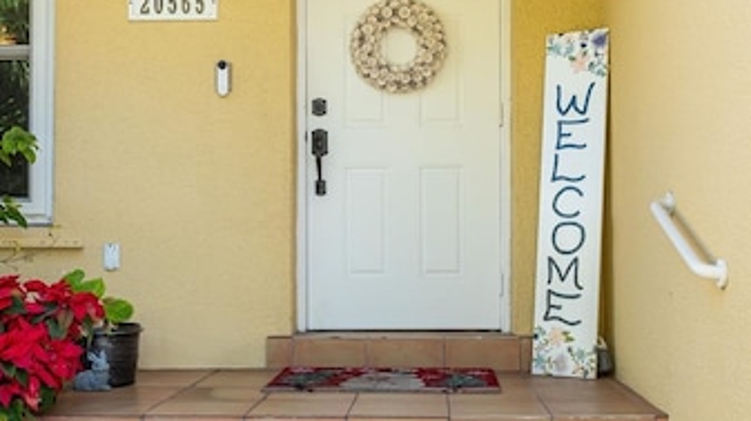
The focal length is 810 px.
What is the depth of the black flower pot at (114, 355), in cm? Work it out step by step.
Edge pixels: (115, 323), (115, 388)
Physical size ≈ 24.3 cm
Size in pixels = 388 - 323 = 65 px
Distance from the camera = focal length * physical size / size in pixels = 810 * 24.3 / 65 = 302.8 cm
